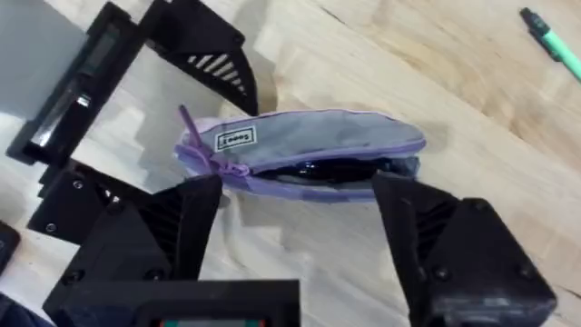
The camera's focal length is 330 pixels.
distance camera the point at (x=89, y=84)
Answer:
18.7 centimetres
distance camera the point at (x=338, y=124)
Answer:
27.8 centimetres
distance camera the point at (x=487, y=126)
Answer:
34.5 centimetres
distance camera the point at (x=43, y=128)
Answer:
18.0 centimetres
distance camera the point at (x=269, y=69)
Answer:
34.5 centimetres
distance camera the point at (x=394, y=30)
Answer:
33.9 centimetres
